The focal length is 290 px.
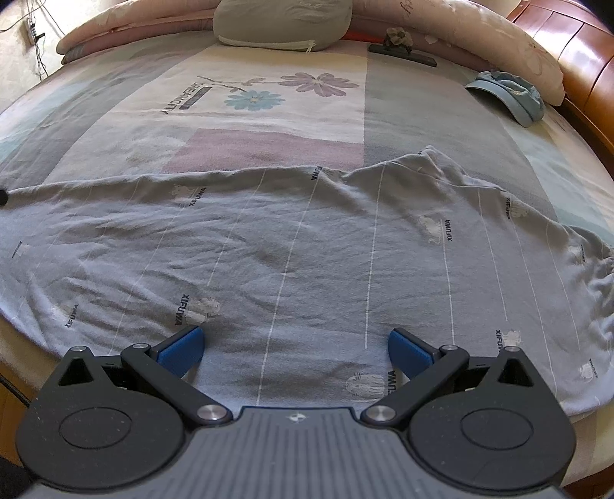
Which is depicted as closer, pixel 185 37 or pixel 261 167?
pixel 261 167

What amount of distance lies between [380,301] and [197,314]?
10.4cm

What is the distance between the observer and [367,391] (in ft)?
0.433

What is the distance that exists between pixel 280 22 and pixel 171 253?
1.781ft

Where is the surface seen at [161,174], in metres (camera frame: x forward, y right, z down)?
(0.205, -0.110, -0.072)

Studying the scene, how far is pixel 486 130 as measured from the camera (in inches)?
12.45

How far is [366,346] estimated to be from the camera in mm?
145

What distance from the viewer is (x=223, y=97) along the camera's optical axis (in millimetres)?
313

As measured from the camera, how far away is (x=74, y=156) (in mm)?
242

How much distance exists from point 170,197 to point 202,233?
50mm

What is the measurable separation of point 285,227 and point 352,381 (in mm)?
102

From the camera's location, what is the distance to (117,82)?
0.380 m

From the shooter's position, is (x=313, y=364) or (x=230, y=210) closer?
(x=313, y=364)

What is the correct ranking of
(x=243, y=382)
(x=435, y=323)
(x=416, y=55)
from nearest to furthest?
(x=243, y=382), (x=435, y=323), (x=416, y=55)

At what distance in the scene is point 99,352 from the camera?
0.435 feet

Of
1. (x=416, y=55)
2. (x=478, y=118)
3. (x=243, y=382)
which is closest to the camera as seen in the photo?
(x=243, y=382)

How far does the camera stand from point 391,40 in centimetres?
47.8

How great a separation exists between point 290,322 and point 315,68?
0.430 metres

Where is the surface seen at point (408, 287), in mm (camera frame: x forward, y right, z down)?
(165, 67, 14)

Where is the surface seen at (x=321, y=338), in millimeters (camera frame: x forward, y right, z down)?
(146, 12, 39)

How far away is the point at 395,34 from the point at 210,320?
69.5 cm

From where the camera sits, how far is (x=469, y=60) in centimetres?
54.7

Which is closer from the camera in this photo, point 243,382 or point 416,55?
point 243,382
